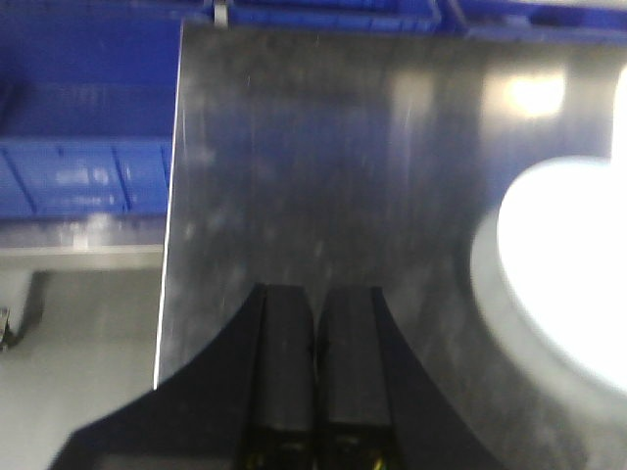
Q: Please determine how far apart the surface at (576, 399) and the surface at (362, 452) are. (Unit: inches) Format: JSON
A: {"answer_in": 10}
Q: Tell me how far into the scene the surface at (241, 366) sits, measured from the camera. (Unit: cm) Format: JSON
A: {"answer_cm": 8}
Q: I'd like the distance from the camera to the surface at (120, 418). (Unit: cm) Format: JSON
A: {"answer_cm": 7}
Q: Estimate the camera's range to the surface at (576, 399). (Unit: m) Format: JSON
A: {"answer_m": 0.26}
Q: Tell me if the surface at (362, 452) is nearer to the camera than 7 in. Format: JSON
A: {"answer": true}
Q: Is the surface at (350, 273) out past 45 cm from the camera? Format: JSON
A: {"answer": false}
